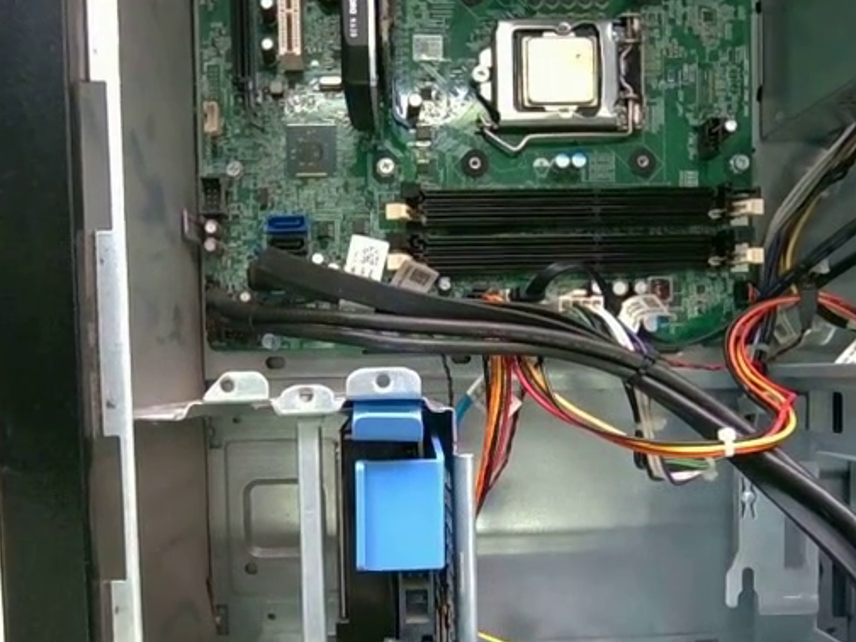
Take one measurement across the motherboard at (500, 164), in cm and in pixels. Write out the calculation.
Actual span ≈ 24.5 cm
Opposite edges: (199, 164), (751, 164)
Apparent span = 751 - 199 = 552 px
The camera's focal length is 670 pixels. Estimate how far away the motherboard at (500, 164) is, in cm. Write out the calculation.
Depth = focal length × actual span / apparent span = 670 × 24.5 / 552 = 29.7 cm
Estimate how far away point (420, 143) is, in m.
0.295
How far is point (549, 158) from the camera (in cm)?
29.6
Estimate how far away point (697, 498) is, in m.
0.322
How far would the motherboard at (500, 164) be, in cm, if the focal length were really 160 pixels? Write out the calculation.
Depth = focal length × actual span / apparent span = 160 × 24.5 / 552 = 7.1 cm
